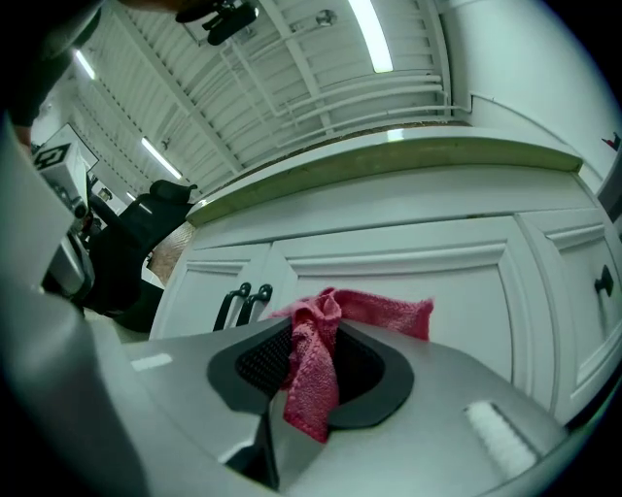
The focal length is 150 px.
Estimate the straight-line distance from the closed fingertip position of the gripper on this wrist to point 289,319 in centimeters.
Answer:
1.3

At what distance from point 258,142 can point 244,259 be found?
8.634ft

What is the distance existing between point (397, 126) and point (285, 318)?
79.33 inches

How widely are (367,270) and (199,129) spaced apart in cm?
322.2

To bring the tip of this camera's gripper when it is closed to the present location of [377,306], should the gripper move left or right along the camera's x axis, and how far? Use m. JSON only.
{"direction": "right", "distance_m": 0.054}

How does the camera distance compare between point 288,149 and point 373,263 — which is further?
point 288,149

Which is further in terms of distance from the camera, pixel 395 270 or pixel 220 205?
pixel 220 205

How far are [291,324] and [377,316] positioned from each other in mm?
62

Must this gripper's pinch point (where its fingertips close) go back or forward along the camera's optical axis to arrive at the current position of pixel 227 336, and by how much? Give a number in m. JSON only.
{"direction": "back", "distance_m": 0.045}

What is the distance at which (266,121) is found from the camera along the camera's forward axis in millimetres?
1698

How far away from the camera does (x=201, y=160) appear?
2.36 metres

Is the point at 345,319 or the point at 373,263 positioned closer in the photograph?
the point at 345,319

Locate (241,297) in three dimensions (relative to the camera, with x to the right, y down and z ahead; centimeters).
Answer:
(-8.6, 6.3, 16.2)

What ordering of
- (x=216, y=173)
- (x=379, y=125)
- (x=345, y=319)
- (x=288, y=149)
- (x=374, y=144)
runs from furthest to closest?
(x=216, y=173) → (x=288, y=149) → (x=379, y=125) → (x=374, y=144) → (x=345, y=319)

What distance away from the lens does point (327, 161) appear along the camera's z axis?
0.18 m

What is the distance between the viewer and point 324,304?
0.349 ft

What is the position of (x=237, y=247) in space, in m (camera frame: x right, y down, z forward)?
(-0.122, 0.003, 0.224)

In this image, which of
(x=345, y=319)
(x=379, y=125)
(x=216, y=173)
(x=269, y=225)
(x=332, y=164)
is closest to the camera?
(x=345, y=319)

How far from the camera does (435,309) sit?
0.09 meters

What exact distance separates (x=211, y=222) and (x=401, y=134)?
1.423 feet

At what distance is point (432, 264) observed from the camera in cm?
10.1

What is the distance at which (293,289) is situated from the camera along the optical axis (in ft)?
0.47

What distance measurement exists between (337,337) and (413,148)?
0.22 meters

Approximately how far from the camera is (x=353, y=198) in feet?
0.58

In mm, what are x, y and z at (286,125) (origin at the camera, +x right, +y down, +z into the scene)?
(-370, -1688, 1711)

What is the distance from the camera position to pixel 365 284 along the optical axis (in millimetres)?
119

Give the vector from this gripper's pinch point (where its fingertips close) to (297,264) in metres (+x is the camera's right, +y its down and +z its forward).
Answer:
(-0.009, -0.033, 0.048)
